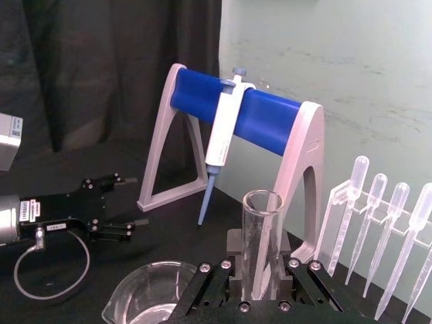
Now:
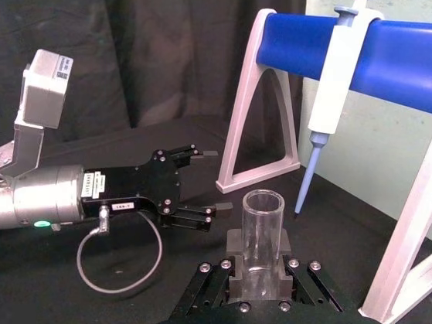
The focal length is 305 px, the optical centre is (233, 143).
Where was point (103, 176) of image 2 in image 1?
[38, 203]
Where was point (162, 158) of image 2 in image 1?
[90, 186]
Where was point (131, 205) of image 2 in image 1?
[64, 225]
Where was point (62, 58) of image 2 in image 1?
[14, 118]
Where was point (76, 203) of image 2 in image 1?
[15, 227]
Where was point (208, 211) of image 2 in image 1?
[128, 227]
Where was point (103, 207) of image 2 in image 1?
[39, 229]
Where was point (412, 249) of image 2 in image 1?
hidden
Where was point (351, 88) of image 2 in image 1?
[235, 134]
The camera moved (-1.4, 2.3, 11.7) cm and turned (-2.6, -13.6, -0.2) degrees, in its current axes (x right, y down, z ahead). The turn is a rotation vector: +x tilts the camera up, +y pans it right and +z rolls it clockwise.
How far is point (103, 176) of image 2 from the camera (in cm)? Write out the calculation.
In image 1: (38, 203)
Lens distortion: small
With the camera's turn undone = (38, 203) rotated by (2.6, 13.6, 0.2) degrees = (129, 182)
Disparity in x = 129 - 103 = 26 px
Pixels from centre = 129 - 233 = -104 px
Depth = (focal length · move right - pixels from centre · move ahead) / disparity = (305 · (-1.4) - (-104) · 11.7) / 26 = (-427 - (-1216.8)) / 26 = 789.8 / 26 = 30.4 cm
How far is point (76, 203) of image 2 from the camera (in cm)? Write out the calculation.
In image 1: (15, 227)
Lens distortion: small
With the camera's turn undone = (15, 227) rotated by (2.6, 13.6, 0.2) degrees = (111, 202)
Disparity in x = 111 - 76 = 35 px
Pixels from centre = 111 - 233 = -122 px
Depth = (focal length · move right - pixels from centre · move ahead) / disparity = (305 · (-1.4) - (-122) · 11.7) / 35 = (-427 - (-1427.4)) / 35 = 1000.4 / 35 = 28.6 cm
